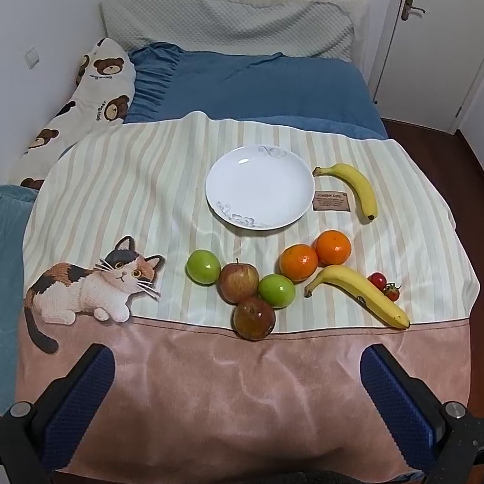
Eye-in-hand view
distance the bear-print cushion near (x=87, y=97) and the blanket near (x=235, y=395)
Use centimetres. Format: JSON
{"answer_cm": 116.1}
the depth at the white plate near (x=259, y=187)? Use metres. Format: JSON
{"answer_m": 0.483}
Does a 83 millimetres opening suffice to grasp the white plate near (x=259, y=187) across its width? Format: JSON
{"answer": false}
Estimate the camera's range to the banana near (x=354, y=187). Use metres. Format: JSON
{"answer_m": 0.470}
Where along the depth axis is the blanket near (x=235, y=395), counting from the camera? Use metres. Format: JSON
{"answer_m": 0.333}
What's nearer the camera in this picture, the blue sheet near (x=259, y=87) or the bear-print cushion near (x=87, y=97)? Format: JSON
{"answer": "bear-print cushion"}
